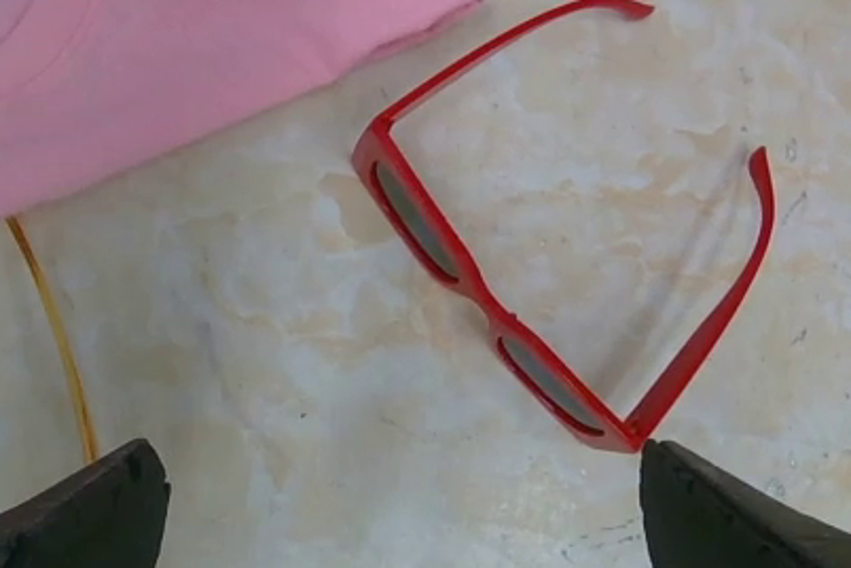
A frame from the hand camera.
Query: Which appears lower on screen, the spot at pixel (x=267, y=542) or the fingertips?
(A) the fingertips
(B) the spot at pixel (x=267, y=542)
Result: B
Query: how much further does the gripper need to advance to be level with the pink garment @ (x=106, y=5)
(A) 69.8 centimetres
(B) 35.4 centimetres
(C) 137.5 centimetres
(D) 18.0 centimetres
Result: D
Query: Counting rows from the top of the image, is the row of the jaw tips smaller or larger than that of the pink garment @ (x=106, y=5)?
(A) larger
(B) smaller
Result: A
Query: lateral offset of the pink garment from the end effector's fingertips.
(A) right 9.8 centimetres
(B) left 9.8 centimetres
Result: B
